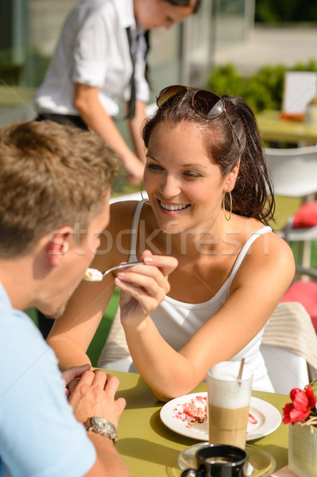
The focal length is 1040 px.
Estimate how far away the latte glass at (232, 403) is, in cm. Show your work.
Edge pixels: (243, 358), (243, 449)
True size ≈ 15.1 cm
Apparent size = 449 - 358 = 91 px
Distance = focal length × true size / apparent size = 1040 × 15.1 / 91 = 172.6 cm
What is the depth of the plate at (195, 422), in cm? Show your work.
Edge pixels: (159, 415), (281, 417)
True size ≈ 22.3 cm
Apparent size = √((281 - 159)² + (417 - 415)²) = 122 px
Distance = focal length × true size / apparent size = 1040 × 22.3 / 122 = 190.1 cm
